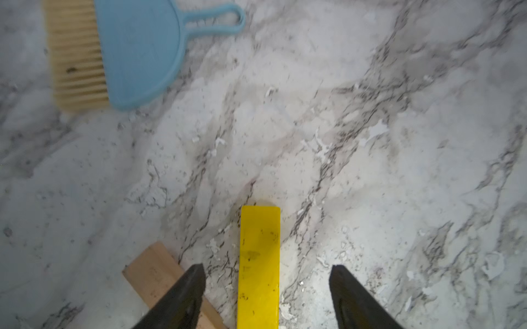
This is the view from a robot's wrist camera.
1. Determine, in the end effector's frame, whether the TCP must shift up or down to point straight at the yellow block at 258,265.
Down.
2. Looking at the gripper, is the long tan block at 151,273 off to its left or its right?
Left.
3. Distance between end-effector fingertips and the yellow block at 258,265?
Around 4.5 cm.
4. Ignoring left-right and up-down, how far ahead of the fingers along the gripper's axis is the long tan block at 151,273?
Around 2.2 cm.
